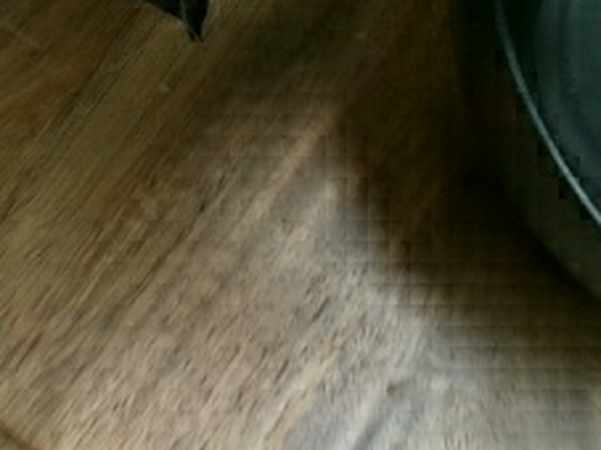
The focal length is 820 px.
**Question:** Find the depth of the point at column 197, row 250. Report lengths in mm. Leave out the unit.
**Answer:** 188

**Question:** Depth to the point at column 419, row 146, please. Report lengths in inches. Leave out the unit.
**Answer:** 7.9

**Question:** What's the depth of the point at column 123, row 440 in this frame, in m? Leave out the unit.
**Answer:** 0.180

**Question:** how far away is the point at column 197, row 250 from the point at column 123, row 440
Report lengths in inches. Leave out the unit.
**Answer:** 1.8

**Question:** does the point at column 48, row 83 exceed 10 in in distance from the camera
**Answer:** no

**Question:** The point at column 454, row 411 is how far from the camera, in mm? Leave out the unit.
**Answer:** 193

